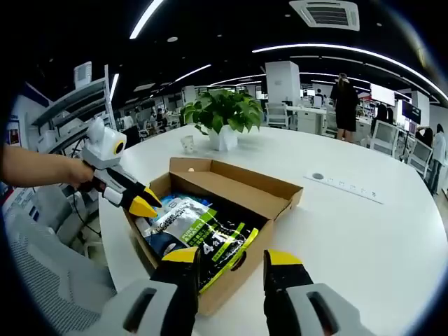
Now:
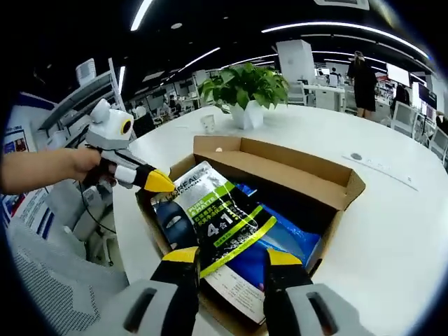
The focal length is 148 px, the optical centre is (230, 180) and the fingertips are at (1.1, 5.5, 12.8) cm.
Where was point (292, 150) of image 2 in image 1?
[252, 172]
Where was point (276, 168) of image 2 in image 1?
[236, 187]
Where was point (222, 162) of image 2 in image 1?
[191, 182]
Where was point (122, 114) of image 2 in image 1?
[116, 135]
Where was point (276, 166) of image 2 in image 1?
[237, 186]
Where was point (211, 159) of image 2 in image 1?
[182, 178]
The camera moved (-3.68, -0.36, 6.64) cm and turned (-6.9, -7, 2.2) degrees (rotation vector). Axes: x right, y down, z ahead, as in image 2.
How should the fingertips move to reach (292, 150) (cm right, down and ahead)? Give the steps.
Same point in image 1: (252, 172)
Lens distortion: too large to triangulate
Estimated depth ≈ 30.3 cm
Right of the camera ≈ 13.9 cm
Down from the camera ≈ -6.5 cm
Offset = (right, down, depth) - fingertips = (13.9, -6.5, 30.3) - (1.1, 5.5, 12.8) = (12.8, -12.0, 17.5) cm
If I closed now, would that point be between the fingertips? no
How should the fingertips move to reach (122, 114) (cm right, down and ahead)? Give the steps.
Same point in image 1: (116, 135)
Lens distortion: too large to triangulate
Estimated depth ≈ 17.0 cm
Right of the camera ≈ -17.1 cm
Down from the camera ≈ -10.4 cm
Offset = (right, down, depth) - fingertips = (-17.1, -10.4, 17.0) - (1.1, 5.5, 12.8) = (-18.2, -15.9, 4.2) cm
If I closed now, would that point be between the fingertips? no
